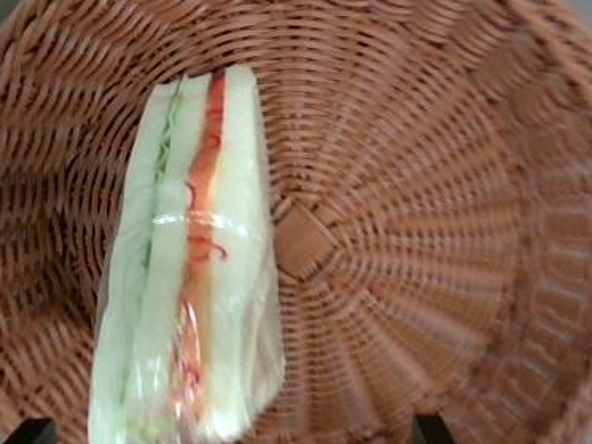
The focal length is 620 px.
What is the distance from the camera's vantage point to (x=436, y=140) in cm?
28.6

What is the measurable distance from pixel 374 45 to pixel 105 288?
15.6 centimetres

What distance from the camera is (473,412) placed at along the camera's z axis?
0.982 ft

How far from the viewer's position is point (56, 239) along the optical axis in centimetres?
28.7

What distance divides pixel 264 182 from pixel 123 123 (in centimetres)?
8.4

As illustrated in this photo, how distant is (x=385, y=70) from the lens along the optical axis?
0.914ft

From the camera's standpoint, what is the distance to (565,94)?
9.86 inches

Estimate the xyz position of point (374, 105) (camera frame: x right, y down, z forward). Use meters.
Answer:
(0.037, -0.054, 0.284)

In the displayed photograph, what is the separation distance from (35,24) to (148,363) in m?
0.140

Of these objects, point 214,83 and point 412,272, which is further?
point 412,272

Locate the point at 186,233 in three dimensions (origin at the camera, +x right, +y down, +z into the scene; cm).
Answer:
(-3.6, 0.3, 20.8)

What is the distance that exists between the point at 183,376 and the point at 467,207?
162mm

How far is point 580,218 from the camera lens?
10.58 inches

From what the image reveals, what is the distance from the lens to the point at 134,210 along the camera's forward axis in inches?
8.62

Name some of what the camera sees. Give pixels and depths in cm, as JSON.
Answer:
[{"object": "basket", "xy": [476, 80], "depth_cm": 27.5}]

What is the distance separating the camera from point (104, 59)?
0.264 meters

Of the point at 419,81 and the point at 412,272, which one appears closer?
the point at 419,81

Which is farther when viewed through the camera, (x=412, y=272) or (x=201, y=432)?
(x=412, y=272)
